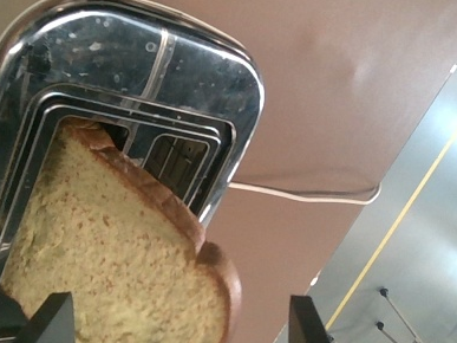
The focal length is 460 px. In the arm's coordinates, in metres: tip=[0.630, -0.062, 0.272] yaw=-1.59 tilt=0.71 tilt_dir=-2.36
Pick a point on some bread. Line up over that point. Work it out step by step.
Bread: at (125, 291)
Spot straight below the gripper: (13, 59)
Gap right in the image ~ -0.017 m, ignoring height (the point only appears right of the landing spot because of the viewpoint)
Gap up in the image ~ 0.012 m, ignoring height (the point only appears below the landing spot because of the viewpoint)
Image right, in the arm's axes = (cos(yaw), sin(yaw)) = (cos(-1.59), sin(-1.59)) = (-0.019, -1.000)
Image up, in the arm's axes = (-sin(yaw), cos(yaw)) = (1.000, -0.019)
Move = gap right * image right + gap up * image up = -0.017 * (-0.019, -1.000) + 0.012 * (1.000, -0.019) = (0.012, 0.017) m
Target = tip + move = (0.630, -0.062) + (0.012, 0.017) = (0.642, -0.045) m
Length of the move = sqrt(0.012**2 + 0.017**2) = 0.021 m
Lined up already (within 0.02 m)? 0.021 >= 0.02, so no
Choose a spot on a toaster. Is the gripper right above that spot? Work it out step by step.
Toaster: at (130, 85)
Spot straight below the gripper: (13, 59)
Gap right in the image ~ 0.024 m
Gap up in the image ~ 0.046 m, ignoring height (the point only appears below the landing spot because of the viewpoint)
Image right, in the arm's axes = (cos(yaw), sin(yaw)) = (cos(-1.59), sin(-1.59)) = (-0.019, -1.000)
Image up, in the arm's axes = (-sin(yaw), cos(yaw)) = (1.000, -0.019)
Move = gap right * image right + gap up * image up = 0.024 * (-0.019, -1.000) + 0.046 * (1.000, -0.019) = (0.046, -0.025) m
Target = tip + move = (0.630, -0.062) + (0.046, -0.025) = (0.676, -0.087) m
Length of the move = sqrt(0.046**2 + (-0.025)**2) = 0.052 m
Lined up (within 0.02 m)? 0.052 >= 0.02, so no
